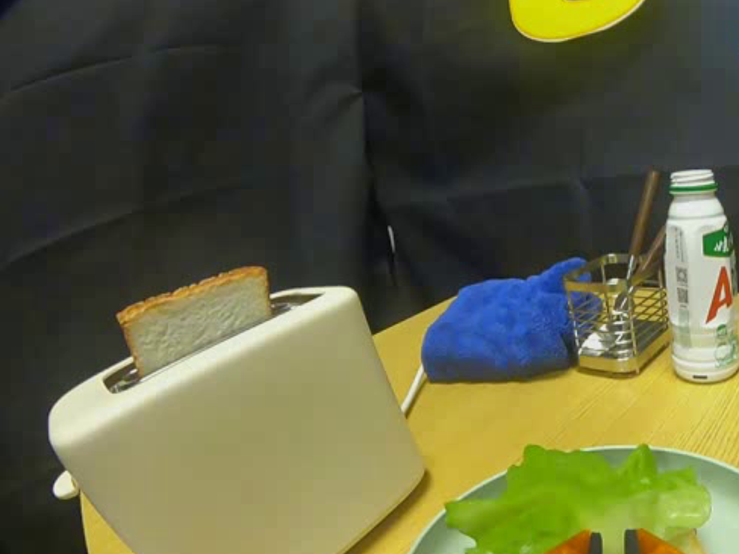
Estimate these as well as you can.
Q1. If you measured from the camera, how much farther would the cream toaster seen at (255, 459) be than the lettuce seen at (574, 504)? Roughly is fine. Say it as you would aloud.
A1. Eleven centimetres

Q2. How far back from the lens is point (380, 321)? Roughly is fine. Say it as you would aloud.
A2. One hundred thirteen centimetres

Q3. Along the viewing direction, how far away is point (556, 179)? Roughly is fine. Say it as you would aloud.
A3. Sixty-nine centimetres

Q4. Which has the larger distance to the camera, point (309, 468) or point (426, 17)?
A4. Point (426, 17)

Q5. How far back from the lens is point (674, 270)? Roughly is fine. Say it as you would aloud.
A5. Thirty-three centimetres

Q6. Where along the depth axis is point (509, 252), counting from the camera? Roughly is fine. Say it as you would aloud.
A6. Eighty-one centimetres

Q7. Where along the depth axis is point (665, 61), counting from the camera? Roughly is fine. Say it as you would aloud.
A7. Fifty-one centimetres

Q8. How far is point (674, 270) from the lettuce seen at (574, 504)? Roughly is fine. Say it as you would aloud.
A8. Twenty-seven centimetres

